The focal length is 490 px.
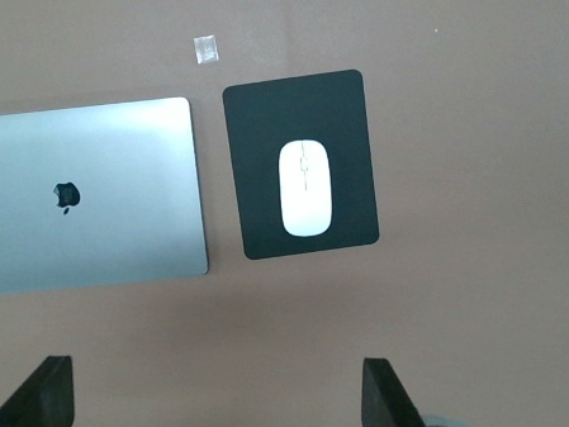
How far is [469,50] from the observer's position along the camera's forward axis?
569 mm

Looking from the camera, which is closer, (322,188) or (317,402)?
(322,188)

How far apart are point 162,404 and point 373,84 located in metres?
0.47

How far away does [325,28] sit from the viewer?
1.813 feet

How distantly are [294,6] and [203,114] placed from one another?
160 millimetres

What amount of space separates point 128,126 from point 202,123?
85mm

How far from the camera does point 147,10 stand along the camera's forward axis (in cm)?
53.5

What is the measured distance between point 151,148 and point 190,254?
13.2cm

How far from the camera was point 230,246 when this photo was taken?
59.2 centimetres

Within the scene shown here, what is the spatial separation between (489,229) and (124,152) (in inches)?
17.47

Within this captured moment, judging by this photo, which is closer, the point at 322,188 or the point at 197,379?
the point at 322,188

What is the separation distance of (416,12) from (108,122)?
1.228 ft

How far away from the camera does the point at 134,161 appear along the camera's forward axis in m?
0.56

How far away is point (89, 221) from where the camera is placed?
0.57 m

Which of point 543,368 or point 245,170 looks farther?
point 543,368

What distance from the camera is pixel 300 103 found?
565 mm

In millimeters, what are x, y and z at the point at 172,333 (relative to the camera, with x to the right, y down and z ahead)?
(-138, 148, 607)

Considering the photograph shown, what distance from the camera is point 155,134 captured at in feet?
1.82

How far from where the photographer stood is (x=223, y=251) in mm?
592

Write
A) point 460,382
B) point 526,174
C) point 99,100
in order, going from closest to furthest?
point 99,100 < point 526,174 < point 460,382

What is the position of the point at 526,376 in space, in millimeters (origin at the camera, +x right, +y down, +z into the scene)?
(302, 204, 648)

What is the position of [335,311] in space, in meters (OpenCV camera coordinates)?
(0.061, 0.119, 0.616)

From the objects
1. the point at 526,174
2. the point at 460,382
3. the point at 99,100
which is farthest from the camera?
the point at 460,382
